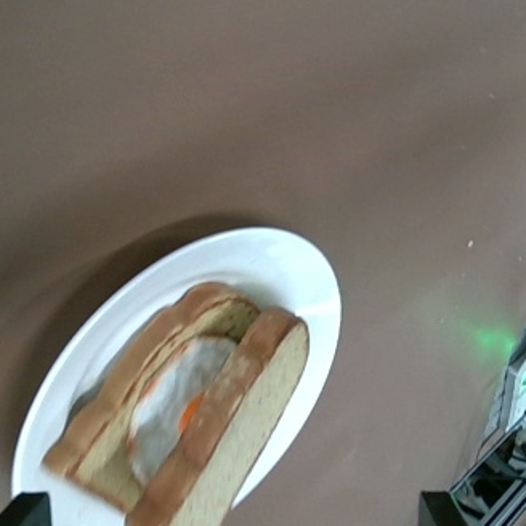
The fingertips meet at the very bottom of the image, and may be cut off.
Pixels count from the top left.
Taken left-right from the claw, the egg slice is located two inches to the left.
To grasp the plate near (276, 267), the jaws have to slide right.
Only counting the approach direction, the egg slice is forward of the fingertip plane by seven inches.
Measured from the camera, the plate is fifteen inches away.
